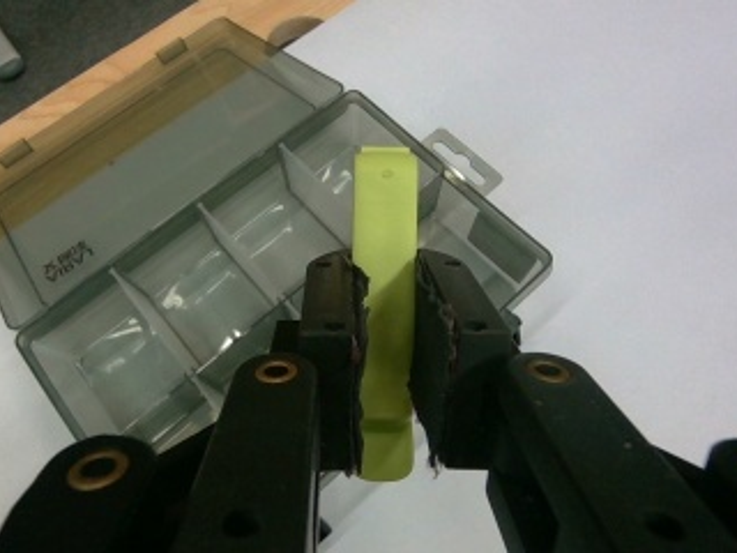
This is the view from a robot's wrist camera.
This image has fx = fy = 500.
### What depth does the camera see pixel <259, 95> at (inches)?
11.1 in

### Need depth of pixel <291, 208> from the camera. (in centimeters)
26.7 cm

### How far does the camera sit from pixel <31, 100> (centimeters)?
111.1 cm

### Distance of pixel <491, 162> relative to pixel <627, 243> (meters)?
0.081 m

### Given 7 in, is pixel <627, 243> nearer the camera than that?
no

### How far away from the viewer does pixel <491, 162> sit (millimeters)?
282 mm

